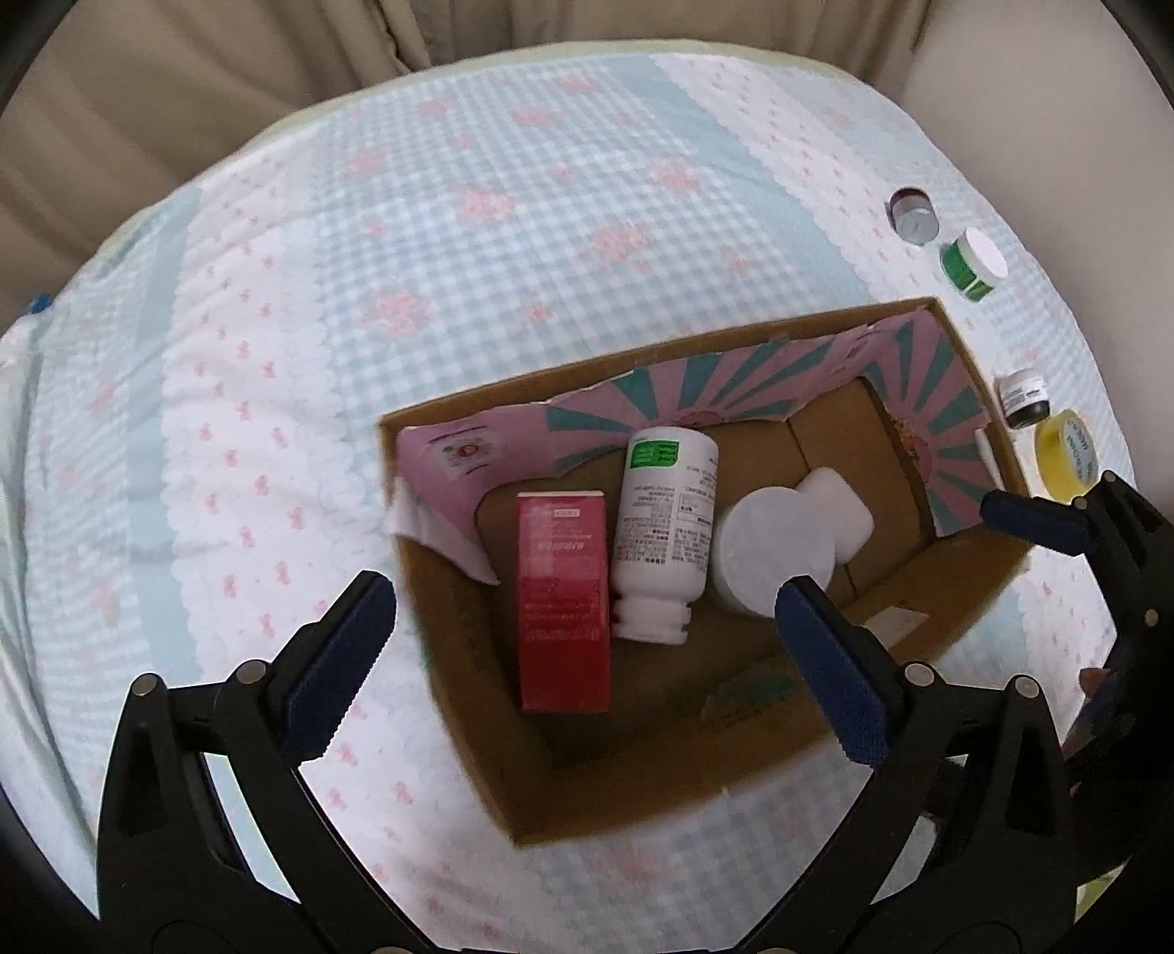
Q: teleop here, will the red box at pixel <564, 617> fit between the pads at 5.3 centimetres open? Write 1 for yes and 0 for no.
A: 1
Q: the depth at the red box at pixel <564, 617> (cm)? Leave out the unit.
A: 19.0
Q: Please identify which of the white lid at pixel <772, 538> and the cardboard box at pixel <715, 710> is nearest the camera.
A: cardboard box
